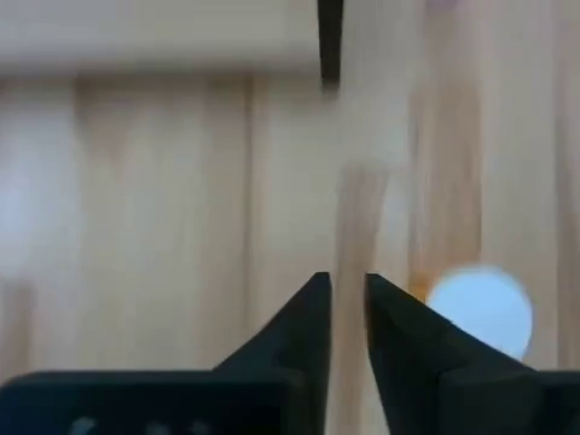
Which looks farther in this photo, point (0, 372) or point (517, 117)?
point (0, 372)

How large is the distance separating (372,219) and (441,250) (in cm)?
4.5

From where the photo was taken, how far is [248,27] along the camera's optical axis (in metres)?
0.207

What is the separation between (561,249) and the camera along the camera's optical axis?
0.729 ft

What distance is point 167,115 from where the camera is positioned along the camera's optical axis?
10.13 inches

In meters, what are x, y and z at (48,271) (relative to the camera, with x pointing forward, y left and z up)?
(0.260, 0.156, -0.035)

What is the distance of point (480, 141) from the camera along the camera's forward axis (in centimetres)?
23.2

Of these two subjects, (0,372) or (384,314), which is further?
(0,372)

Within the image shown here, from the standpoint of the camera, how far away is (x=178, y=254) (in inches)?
9.87

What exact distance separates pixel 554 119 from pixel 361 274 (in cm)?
15.1

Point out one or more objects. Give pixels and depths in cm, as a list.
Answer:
- white cap (480, 309): 16.9 cm

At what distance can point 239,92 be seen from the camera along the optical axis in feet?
0.828

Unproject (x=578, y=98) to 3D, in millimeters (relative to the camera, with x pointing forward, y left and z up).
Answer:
(227, -175, 73)

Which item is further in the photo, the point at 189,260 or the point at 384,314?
the point at 189,260

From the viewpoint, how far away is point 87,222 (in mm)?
259

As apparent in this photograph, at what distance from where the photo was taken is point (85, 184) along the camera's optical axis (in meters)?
0.261

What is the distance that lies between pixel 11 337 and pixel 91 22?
0.662ft

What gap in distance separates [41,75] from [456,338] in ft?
0.999
